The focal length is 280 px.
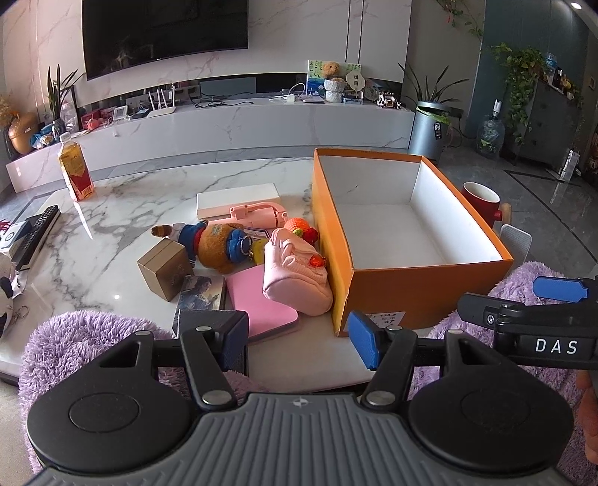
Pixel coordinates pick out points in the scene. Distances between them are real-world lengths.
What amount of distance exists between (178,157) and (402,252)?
171.5 centimetres

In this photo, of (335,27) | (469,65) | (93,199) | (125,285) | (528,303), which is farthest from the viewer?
(469,65)

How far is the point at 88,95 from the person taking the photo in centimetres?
143.4

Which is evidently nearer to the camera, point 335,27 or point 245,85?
point 335,27

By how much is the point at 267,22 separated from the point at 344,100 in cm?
78.1

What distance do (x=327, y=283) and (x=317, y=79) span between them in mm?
1882

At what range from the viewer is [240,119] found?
1.651m

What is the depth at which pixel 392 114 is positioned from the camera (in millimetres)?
1765

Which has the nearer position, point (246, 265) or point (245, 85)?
point (246, 265)

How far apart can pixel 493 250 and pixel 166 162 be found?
1.864 m

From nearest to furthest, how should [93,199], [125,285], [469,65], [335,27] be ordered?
[125,285], [93,199], [335,27], [469,65]

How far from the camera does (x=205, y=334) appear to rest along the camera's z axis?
95 millimetres

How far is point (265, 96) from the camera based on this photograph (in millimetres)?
1793

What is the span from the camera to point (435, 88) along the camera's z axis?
169.7cm

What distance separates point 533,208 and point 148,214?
7.236 ft

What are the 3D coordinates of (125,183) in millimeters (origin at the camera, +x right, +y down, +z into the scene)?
(-455, -174, 611)

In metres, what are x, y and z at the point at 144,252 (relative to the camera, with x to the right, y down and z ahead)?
(-0.264, 0.003, 0.423)

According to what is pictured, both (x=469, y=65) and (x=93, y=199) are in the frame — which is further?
(x=469, y=65)

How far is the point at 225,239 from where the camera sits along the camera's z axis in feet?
1.230

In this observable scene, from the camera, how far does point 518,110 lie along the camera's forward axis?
69.66 inches

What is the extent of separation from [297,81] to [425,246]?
184.7 centimetres

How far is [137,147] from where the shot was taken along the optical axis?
161.1 centimetres

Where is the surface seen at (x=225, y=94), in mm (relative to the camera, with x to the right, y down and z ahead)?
(-547, -1153, 1786)
